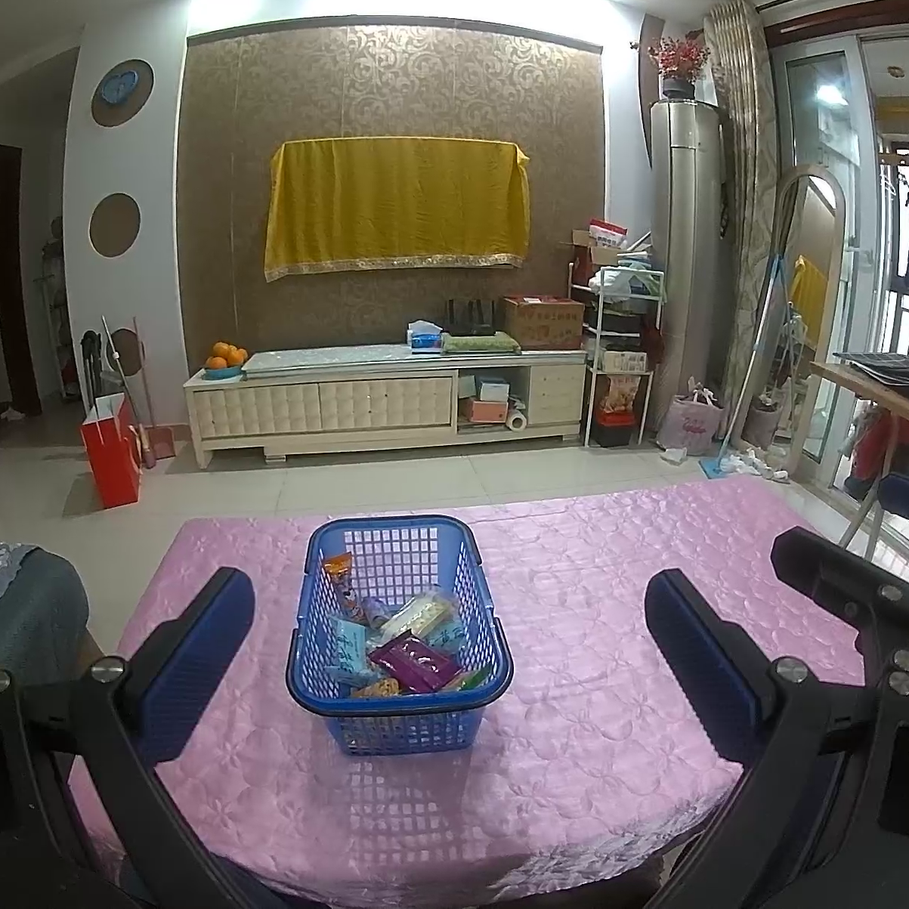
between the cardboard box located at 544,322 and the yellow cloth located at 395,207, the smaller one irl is the cardboard box.
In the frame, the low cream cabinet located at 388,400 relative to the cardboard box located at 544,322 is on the left.
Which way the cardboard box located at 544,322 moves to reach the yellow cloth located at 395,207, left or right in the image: left.
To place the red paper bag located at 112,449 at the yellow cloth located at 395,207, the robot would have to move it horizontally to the right in the image.
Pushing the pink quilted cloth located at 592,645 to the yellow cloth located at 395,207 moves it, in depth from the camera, farther
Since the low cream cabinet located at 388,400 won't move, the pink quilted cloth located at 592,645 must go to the left in the image to meet it.
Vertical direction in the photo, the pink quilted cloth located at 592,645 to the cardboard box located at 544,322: up.
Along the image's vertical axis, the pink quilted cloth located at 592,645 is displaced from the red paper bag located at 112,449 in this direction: down.
